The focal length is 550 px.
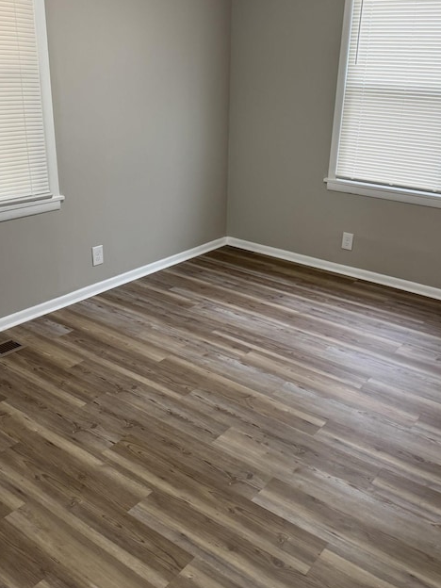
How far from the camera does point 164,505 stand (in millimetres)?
2117

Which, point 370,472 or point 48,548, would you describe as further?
point 370,472

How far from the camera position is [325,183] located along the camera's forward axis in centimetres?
419

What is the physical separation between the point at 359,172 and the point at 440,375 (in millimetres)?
1701

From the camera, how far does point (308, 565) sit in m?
1.89

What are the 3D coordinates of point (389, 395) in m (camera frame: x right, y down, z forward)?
(0.87, 0.52, 2.82)

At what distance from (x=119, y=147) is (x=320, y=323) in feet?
5.89

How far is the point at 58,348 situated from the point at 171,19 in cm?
240

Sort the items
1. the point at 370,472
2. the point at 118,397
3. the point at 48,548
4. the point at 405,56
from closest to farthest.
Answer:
the point at 48,548 < the point at 370,472 < the point at 118,397 < the point at 405,56

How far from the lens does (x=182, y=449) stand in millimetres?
2401

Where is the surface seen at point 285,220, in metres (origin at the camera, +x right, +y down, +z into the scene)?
(0.54, -0.62, 4.53)

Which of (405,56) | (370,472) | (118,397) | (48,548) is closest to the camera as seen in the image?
(48,548)

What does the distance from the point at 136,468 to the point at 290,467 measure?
633 mm

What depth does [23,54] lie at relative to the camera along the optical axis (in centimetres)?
299

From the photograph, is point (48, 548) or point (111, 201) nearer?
point (48, 548)

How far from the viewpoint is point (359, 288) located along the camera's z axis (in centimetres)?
408

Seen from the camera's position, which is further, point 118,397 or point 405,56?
point 405,56

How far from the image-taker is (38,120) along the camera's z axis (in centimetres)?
317

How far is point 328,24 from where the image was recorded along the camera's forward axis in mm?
3818

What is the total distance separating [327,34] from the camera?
384cm

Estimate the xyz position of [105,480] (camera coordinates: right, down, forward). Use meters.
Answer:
(-0.45, 0.73, 2.23)

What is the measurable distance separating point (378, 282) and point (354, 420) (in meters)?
1.81

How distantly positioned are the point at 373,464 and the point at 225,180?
3002 millimetres
